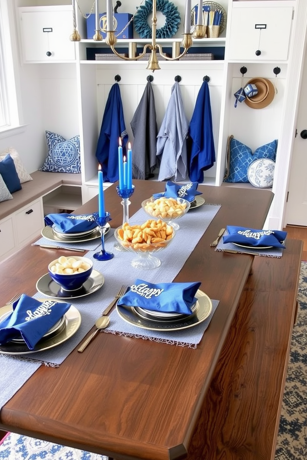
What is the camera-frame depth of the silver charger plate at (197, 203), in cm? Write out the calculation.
Edges: (189, 210), (204, 200)
Real size across the line of sight ≈ 10.2 cm
Size in pixels = √((204 - 189)² + (210 - 200)²) = 18 px
Focal length ≈ 460 px
Depth = focal length · real size / size in pixels = 460 · 10.2 / 18 = 260.7 cm
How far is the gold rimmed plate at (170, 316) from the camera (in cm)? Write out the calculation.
Edges: (136, 313), (198, 308)
Real size across the line of sight ≈ 18.9 cm
Size in pixels = √((198 - 136)² + (313 - 308)²) = 62 px
Depth = focal length · real size / size in pixels = 460 · 18.9 / 62 = 140.2 cm
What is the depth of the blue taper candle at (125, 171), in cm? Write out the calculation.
Edges: (125, 156), (125, 187)
Real size across the line of sight ≈ 13.5 cm
Size in pixels = 187 - 156 = 31 px
Depth = focal length · real size / size in pixels = 460 · 13.5 / 31 = 200.3 cm
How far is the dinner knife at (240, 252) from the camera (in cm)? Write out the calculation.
Edges: (222, 250), (258, 254)
Real size across the line of sight ≈ 15.2 cm
Size in pixels = √((258 - 222)² + (254 - 250)²) = 36 px
Depth = focal length · real size / size in pixels = 460 · 15.2 / 36 = 194.2 cm
